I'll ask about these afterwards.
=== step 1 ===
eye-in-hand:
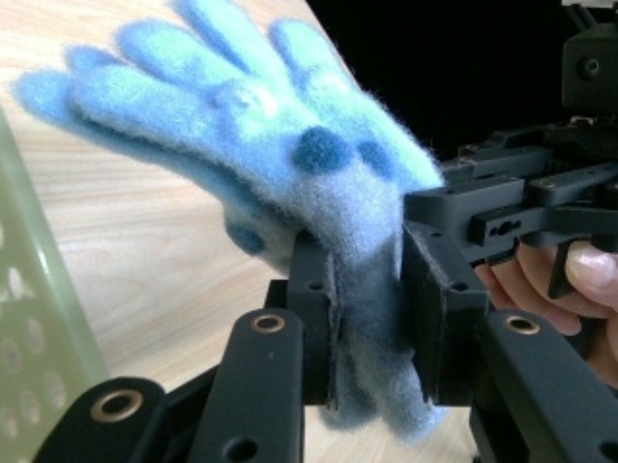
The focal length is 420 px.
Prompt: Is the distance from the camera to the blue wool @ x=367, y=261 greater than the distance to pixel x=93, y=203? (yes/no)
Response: no

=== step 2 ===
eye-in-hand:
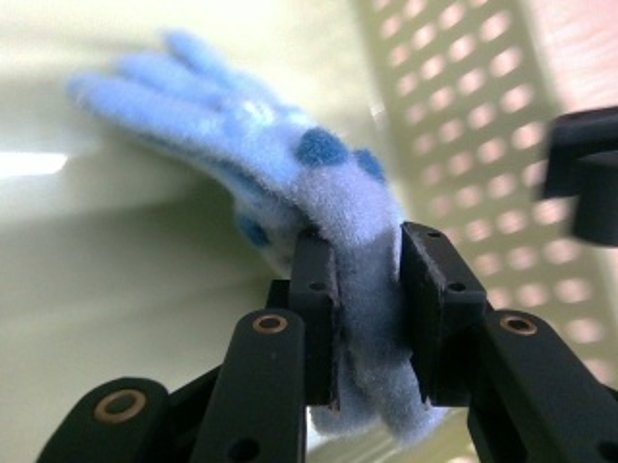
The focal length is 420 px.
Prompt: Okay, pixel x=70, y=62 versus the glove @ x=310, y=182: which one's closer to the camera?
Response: glove @ x=310, y=182

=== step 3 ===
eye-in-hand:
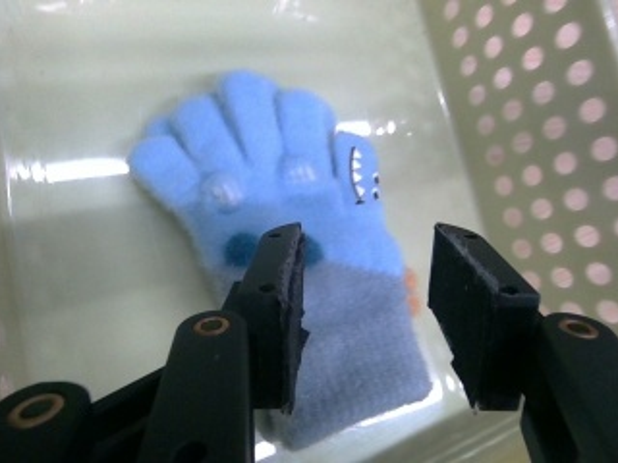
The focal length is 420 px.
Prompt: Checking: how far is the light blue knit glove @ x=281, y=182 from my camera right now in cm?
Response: 15.1

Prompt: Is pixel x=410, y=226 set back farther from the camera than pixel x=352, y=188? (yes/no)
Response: yes

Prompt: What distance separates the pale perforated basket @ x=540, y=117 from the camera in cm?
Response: 16.6

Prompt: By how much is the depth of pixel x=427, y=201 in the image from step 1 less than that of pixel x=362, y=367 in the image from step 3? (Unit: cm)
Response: 2.0

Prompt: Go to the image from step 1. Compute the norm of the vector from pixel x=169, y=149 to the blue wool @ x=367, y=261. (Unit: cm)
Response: 4.8

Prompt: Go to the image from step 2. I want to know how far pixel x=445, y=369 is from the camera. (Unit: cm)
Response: 6.8

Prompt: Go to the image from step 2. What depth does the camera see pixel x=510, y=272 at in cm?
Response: 16.7

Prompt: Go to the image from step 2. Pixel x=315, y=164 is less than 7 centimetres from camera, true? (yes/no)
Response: no

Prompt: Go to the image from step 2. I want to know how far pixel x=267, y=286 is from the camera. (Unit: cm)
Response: 16.5

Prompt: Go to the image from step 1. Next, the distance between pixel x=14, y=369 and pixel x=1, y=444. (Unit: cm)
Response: 2.9

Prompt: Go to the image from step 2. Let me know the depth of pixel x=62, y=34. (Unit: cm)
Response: 14.6

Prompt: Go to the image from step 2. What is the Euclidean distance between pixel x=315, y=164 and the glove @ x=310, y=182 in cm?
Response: 0.4

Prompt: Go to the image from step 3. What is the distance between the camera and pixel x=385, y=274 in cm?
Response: 15.4

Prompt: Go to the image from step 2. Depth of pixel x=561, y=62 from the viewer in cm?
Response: 33.7

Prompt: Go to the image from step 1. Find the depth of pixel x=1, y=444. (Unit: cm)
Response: 12.9

